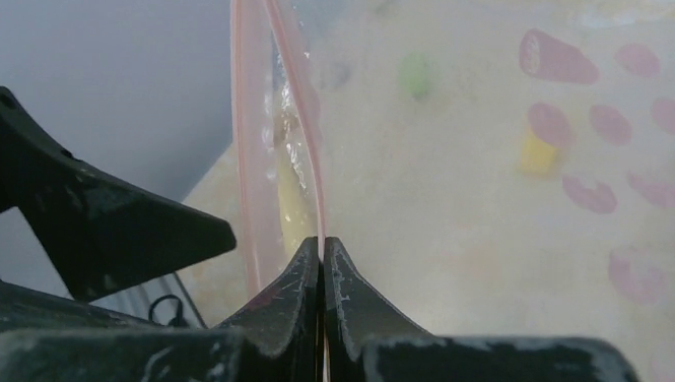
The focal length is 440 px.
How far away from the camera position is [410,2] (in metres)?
0.52

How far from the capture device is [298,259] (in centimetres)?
11.8

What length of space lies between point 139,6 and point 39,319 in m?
0.50

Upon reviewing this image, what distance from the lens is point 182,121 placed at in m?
0.59

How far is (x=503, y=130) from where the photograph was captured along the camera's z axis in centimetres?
37.2

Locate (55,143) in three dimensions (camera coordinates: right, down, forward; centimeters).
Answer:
(-12.2, -2.0, 18.8)

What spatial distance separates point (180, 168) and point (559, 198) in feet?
1.60

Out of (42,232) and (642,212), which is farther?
(642,212)

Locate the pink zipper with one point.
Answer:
(289, 40)

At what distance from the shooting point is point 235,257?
469 millimetres

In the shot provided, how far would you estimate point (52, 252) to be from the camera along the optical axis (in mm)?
186

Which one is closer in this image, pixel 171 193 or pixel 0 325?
pixel 0 325

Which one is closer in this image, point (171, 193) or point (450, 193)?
point (450, 193)

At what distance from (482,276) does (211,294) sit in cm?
28.0

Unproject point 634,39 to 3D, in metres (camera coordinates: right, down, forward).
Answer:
(0.240, -0.122, 0.349)

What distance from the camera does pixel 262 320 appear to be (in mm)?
80

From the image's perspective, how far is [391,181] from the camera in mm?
409

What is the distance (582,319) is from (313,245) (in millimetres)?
229
